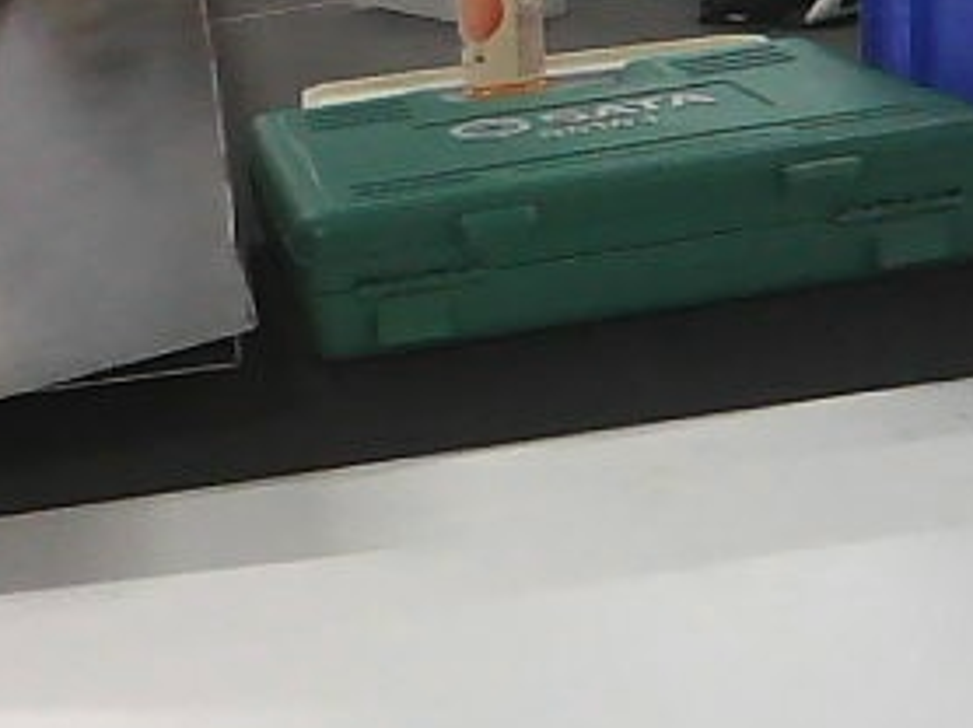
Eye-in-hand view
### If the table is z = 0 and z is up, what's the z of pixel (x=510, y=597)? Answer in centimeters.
Approximately 0.0 cm.

